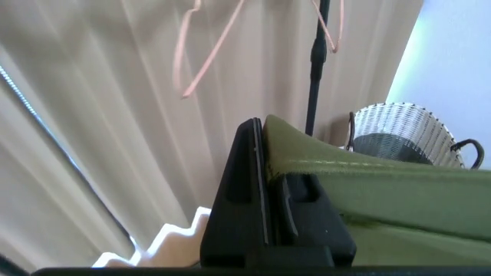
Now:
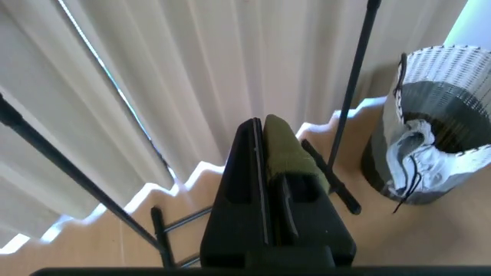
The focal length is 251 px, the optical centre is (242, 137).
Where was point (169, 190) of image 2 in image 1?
[129, 260]
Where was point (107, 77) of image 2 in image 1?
[57, 146]
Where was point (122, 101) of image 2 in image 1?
[74, 169]
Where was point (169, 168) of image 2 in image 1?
[130, 236]
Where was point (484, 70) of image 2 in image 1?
[421, 124]
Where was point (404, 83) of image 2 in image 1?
[357, 136]
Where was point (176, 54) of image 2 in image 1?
[133, 121]
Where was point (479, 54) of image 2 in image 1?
[415, 109]
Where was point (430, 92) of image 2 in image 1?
[381, 142]
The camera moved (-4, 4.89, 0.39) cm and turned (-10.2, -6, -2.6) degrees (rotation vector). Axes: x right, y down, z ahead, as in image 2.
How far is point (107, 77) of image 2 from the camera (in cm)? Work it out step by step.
In image 1: (57, 146)
Lens distortion: small
With the camera's turn undone = (57, 146) rotated by (10.2, 6, 2.6) degrees = (94, 95)
Disparity in y = 95 - 77 = 18 px
Pixels from centre = 95 - 137 = -42 px
Depth = (focal length * move down - pixels from centre * move ahead) / disparity = (251 * 4.89 - (-42) * 0.39) / 18 = (1227.39 - (-16.38)) / 18 = 1243.77 / 18 = 69.1 cm
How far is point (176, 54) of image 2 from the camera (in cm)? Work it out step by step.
In image 1: (133, 121)
Lens distortion: small
With the camera's turn undone = (133, 121) rotated by (10.2, 6, 2.6) degrees = (162, 72)
Disparity in y = 72 - 54 = 18 px
Pixels from centre = 72 - 137 = -65 px
Depth = (focal length * move down - pixels from centre * move ahead) / disparity = (251 * 4.89 - (-65) * 0.39) / 18 = (1227.39 - (-25.35)) / 18 = 1252.74 / 18 = 69.6 cm
